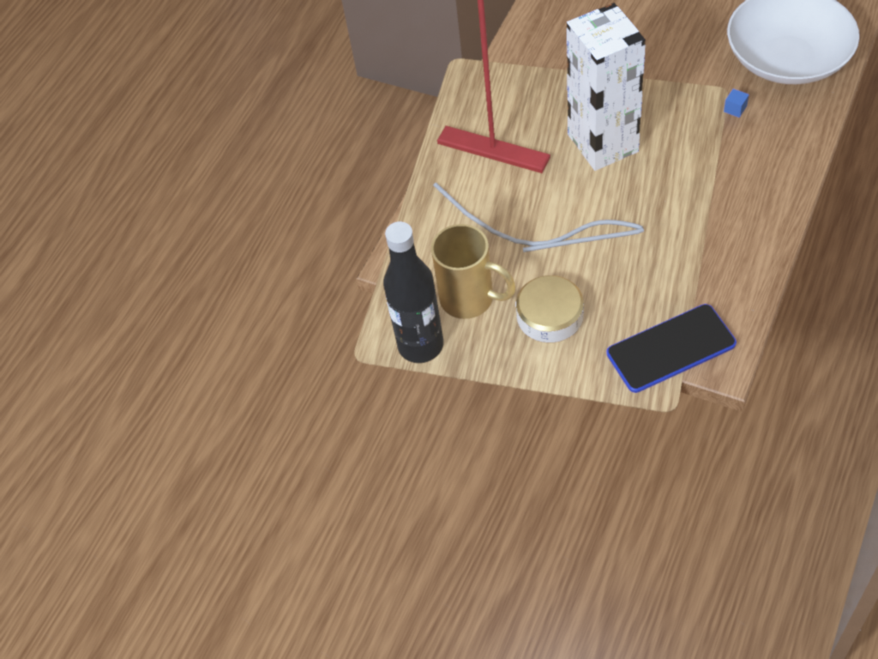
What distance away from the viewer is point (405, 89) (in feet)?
9.080

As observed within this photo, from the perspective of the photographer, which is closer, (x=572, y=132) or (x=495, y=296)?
(x=495, y=296)

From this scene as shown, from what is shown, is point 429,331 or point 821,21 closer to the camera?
point 429,331

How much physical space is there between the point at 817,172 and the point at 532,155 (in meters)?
0.386

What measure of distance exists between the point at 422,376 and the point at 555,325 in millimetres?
841

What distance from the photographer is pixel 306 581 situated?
2148 mm

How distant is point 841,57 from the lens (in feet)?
5.764

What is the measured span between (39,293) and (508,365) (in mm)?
1352

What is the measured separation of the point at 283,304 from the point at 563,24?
0.882 m

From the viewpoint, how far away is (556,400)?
2.298 meters

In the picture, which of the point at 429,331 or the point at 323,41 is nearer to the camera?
the point at 429,331

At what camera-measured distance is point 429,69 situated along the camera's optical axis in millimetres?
2678

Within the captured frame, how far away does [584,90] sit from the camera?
161.9 centimetres

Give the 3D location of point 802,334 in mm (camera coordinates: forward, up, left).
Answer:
(2327, -9, -682)

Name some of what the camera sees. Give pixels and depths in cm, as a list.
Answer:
- bowl [793,39]: 180.9 cm
- box [604,85]: 157.9 cm

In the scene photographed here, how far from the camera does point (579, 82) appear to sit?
1625 millimetres

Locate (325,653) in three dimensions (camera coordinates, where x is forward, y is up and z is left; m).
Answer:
(2.075, -0.541, 0.190)

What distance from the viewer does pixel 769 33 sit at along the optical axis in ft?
5.965
